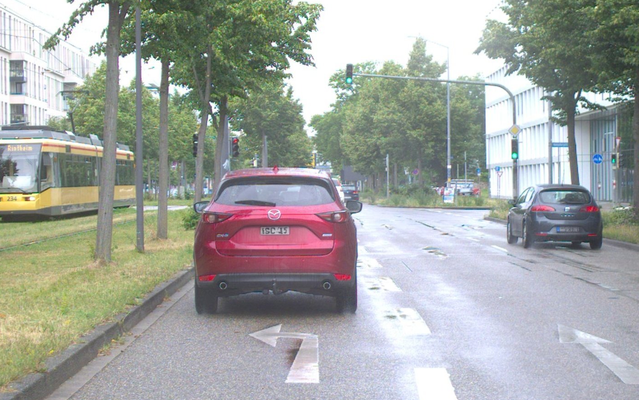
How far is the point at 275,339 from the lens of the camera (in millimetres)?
14986

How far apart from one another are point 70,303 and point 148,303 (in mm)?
900

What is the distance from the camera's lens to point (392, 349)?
46.7 feet

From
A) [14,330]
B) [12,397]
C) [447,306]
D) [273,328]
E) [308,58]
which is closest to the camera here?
[12,397]

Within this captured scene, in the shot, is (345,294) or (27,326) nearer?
(27,326)

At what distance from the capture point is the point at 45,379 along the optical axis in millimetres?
10928

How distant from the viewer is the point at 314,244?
1655cm

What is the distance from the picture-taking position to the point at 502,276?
80.1 ft

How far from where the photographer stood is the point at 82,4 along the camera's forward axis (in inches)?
924

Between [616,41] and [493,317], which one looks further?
[616,41]

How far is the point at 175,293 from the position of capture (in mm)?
19424

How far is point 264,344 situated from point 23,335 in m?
2.33

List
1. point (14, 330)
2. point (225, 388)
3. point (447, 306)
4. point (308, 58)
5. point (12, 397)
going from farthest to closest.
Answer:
1. point (308, 58)
2. point (447, 306)
3. point (14, 330)
4. point (225, 388)
5. point (12, 397)

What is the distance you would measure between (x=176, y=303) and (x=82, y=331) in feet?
17.9

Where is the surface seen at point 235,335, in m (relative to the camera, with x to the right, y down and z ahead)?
(-0.83, 1.33, 15.45)

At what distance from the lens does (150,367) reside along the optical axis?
1293 cm

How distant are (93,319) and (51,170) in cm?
4263

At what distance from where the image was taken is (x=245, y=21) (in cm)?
4317

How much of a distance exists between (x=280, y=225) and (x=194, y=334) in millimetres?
1565

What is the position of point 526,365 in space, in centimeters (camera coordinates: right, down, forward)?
(172, 137, 1294)

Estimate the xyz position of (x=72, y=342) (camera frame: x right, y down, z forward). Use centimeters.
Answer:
(-205, 117, 1293)

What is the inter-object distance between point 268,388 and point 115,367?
1820mm
